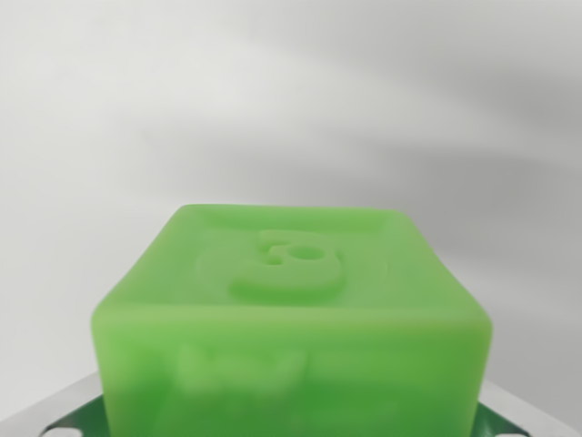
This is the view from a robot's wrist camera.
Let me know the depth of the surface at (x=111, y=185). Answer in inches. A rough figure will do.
10 inches, roughly.

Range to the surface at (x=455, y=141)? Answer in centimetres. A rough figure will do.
Roughly 24 centimetres from the viewpoint.

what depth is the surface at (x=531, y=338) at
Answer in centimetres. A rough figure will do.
Depth: 27 centimetres.

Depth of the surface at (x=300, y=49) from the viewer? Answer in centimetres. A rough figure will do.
23 centimetres from the camera.

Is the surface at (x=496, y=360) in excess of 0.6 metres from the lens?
No

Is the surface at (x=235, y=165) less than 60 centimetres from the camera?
Yes

